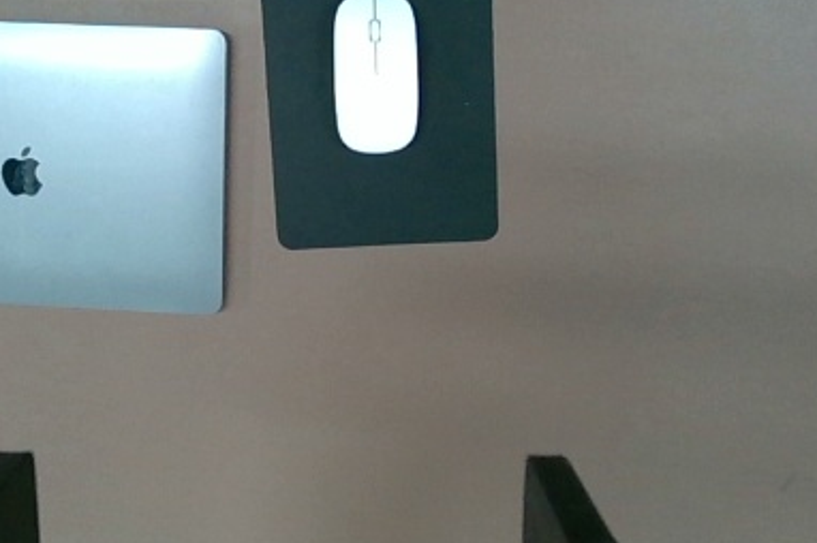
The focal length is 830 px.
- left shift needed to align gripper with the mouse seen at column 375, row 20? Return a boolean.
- False
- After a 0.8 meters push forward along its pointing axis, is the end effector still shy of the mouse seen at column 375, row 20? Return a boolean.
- False
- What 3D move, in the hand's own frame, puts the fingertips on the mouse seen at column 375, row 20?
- 0.040 meters to the right, 0.139 meters up, 0.422 meters forward
